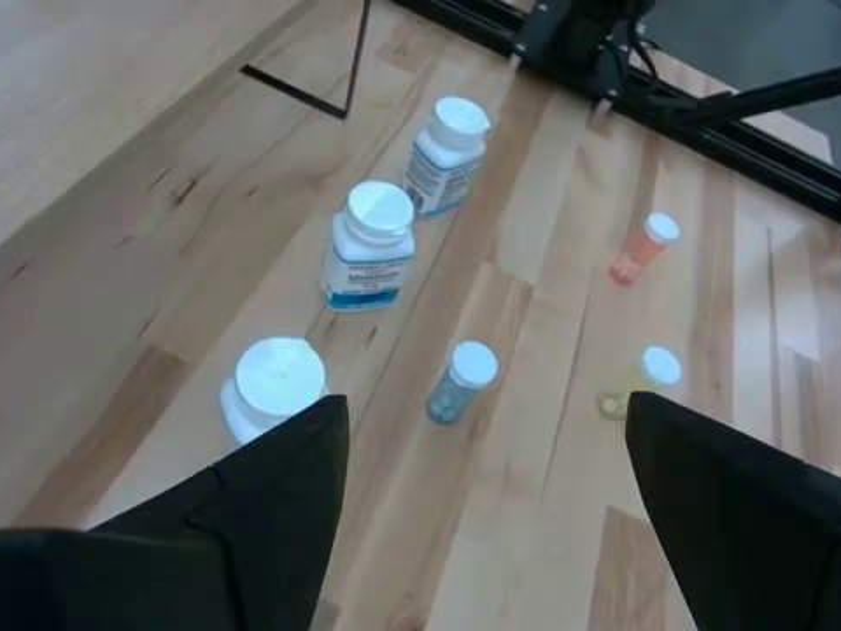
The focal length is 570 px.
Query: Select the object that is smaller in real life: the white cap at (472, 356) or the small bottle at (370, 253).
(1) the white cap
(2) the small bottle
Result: 1
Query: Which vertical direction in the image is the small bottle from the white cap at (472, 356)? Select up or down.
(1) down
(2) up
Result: 2
